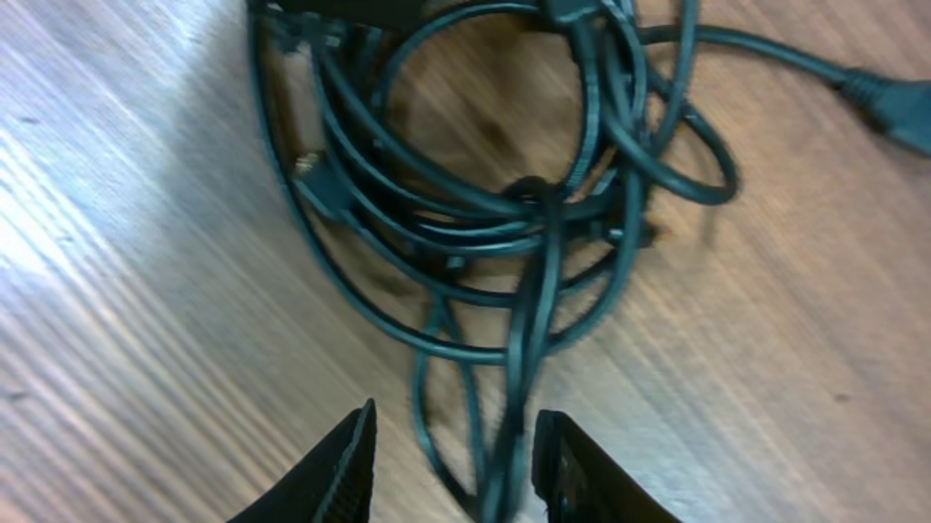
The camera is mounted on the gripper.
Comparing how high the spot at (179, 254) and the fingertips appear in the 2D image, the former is higher.
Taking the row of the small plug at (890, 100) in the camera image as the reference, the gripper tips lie below it.
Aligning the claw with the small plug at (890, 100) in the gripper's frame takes 14.9 centimeters right and 5.4 centimeters up.
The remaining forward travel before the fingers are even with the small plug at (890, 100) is 10.1 centimeters.
